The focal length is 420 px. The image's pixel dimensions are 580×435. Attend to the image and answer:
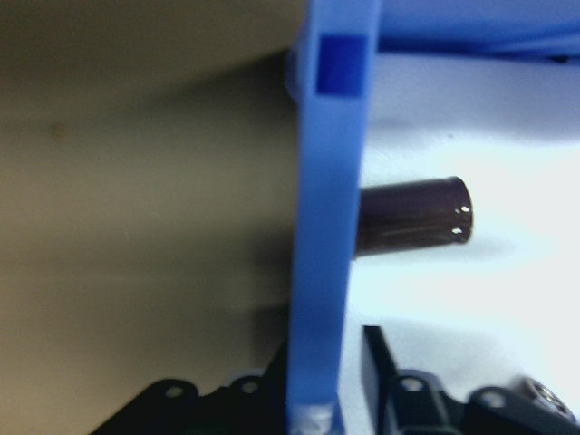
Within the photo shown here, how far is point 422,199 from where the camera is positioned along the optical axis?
0.555 ft

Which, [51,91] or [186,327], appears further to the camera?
[186,327]

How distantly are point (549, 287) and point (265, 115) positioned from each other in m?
0.167

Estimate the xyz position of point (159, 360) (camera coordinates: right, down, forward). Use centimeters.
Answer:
(-7.6, 8.1, 23.9)

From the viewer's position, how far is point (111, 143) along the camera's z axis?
20.2 centimetres

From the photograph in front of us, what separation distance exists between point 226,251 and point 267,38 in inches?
4.22

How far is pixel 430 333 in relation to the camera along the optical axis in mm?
216

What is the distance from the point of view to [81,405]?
0.806 ft

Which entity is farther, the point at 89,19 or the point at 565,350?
the point at 565,350

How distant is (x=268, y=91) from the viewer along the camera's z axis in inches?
7.80

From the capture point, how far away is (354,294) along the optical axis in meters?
0.207

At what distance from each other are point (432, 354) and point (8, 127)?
23.7 centimetres

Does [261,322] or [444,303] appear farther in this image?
[261,322]

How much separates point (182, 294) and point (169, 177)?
0.064m

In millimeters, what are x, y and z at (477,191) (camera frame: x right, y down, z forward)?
(86, -12, 197)

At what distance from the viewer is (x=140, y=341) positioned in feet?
0.770

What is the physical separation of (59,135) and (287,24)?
119mm

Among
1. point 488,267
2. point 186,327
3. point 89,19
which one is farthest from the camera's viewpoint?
point 186,327

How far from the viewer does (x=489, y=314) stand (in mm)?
215

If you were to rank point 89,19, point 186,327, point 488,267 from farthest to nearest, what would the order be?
point 186,327
point 488,267
point 89,19

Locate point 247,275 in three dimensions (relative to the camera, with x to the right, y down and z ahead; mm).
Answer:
(-25, 31, 226)

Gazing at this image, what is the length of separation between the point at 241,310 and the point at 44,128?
0.438 feet

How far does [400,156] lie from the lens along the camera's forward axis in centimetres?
19.1
